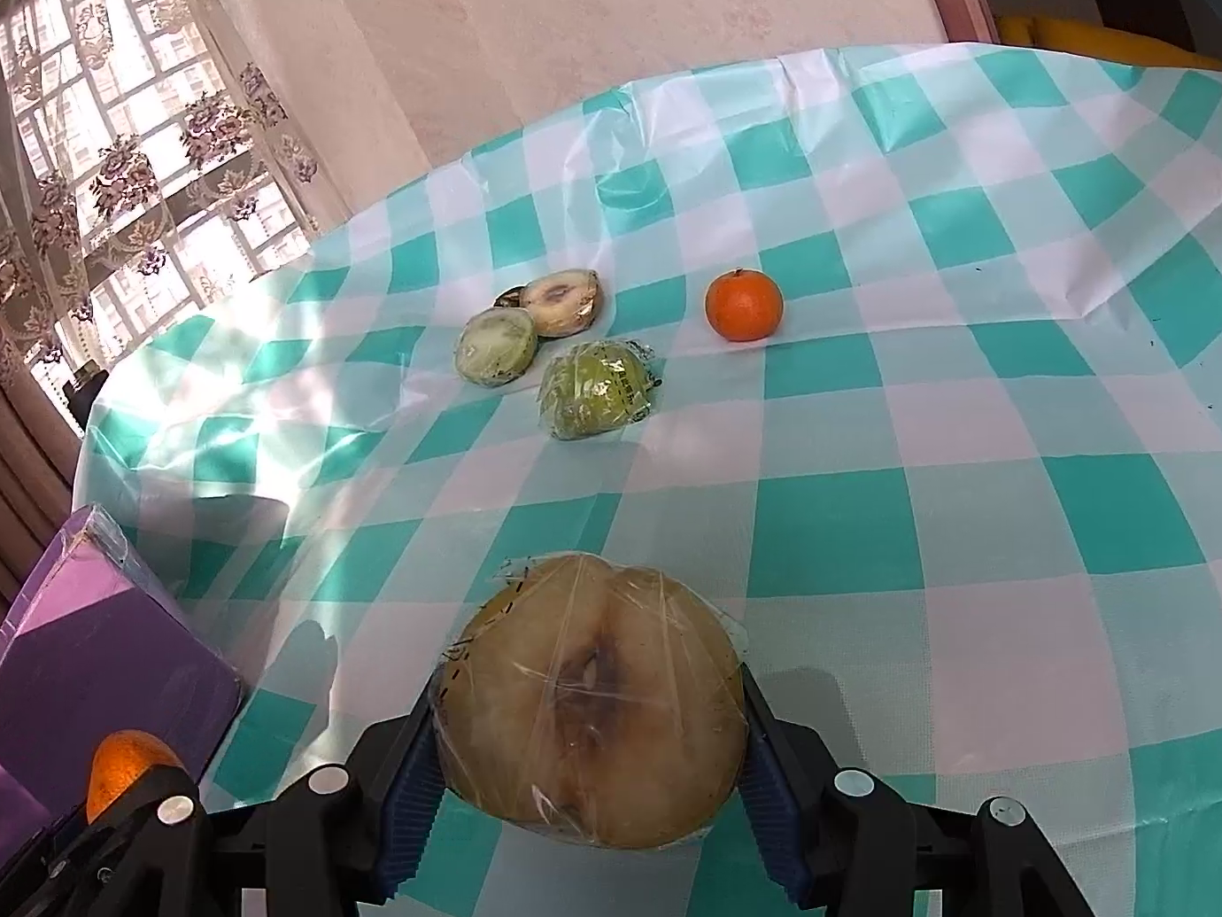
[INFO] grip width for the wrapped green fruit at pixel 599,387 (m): 0.06
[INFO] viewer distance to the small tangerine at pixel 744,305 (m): 0.26
